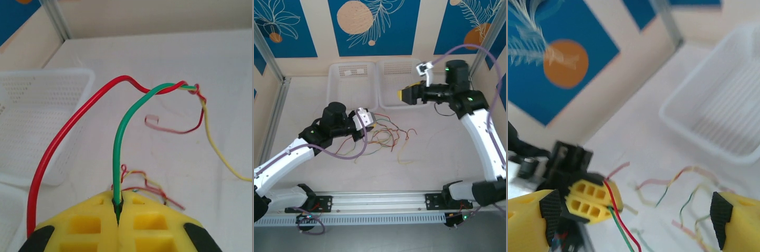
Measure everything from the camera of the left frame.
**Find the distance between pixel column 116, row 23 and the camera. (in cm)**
approximately 70.5 cm

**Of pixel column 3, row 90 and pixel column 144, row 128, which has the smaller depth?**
pixel column 144, row 128

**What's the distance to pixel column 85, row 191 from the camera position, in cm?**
approximately 37.8 cm

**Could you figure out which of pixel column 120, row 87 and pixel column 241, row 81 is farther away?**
pixel column 120, row 87

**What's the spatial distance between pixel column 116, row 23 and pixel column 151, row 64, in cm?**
approximately 25.9 cm

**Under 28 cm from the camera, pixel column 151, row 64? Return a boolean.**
false

